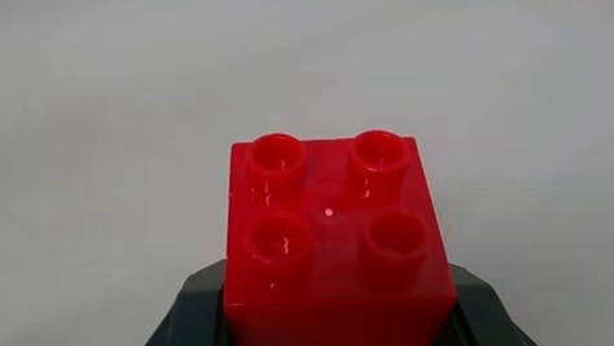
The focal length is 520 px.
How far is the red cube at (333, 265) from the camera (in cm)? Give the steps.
True size ≈ 3.0 cm
Edges: (227, 268), (447, 262)
Apparent size = sqrt((447 - 227)^2 + (268 - 262)^2) = 220 px
Distance from the camera = focal length * true size / apparent size = 520 * 3.0 / 220 = 7.1 cm
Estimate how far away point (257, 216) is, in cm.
7.6
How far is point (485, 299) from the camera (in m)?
0.071
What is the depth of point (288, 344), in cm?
7.6
